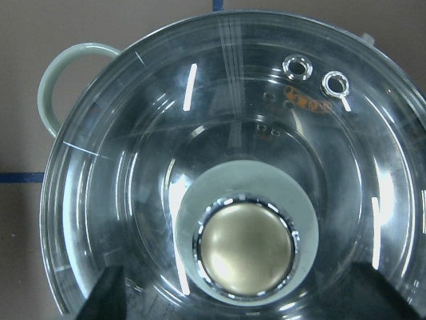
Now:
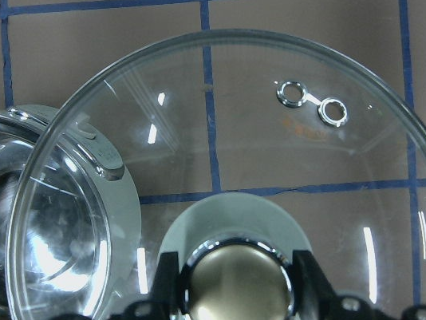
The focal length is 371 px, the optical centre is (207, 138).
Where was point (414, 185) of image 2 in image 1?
out of view
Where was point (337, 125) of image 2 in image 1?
out of view
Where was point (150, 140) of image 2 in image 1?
hidden
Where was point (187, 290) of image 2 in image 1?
moved
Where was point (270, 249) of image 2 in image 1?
moved
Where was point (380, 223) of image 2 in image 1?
out of view
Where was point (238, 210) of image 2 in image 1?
moved
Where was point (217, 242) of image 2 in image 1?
moved
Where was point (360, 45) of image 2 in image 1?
out of view
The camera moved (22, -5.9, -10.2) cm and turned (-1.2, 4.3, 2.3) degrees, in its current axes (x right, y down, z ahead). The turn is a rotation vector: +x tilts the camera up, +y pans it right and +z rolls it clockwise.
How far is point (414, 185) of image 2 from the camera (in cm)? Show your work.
In image 1: out of view, so can't triangulate
Estimated depth ≈ 44.2 cm
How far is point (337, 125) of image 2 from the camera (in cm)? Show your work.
In image 1: out of view, so can't triangulate
Estimated depth ≈ 41.0 cm
